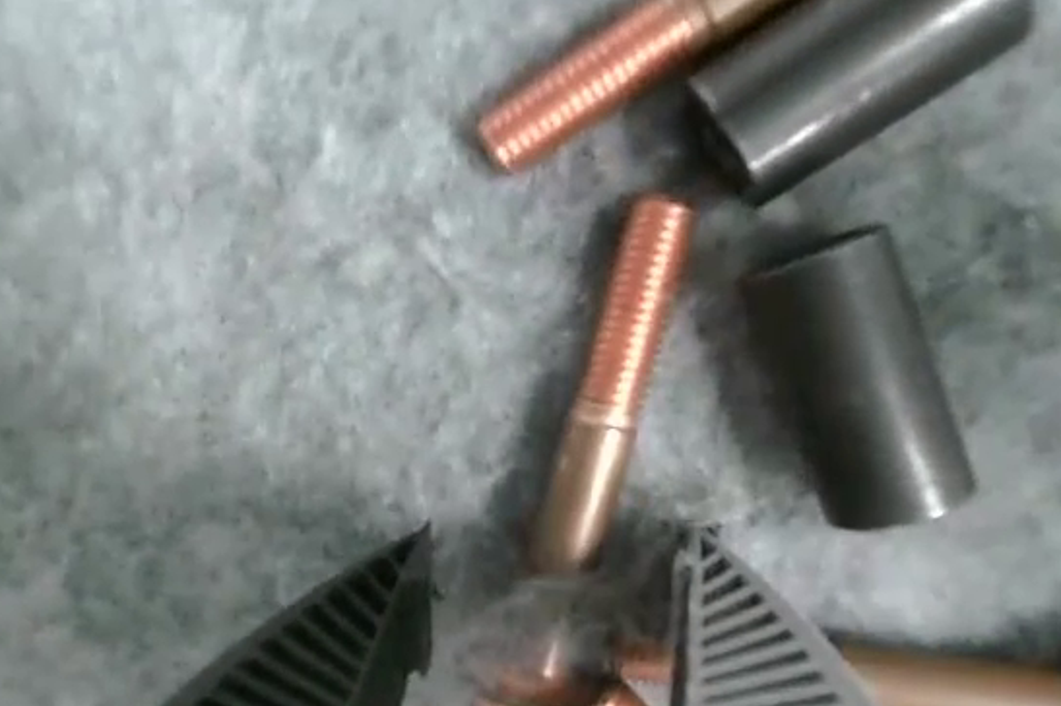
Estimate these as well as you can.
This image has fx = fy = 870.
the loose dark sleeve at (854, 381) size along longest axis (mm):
35
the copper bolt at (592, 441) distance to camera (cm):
11
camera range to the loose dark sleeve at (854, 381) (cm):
10
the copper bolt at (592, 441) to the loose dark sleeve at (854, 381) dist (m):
0.03
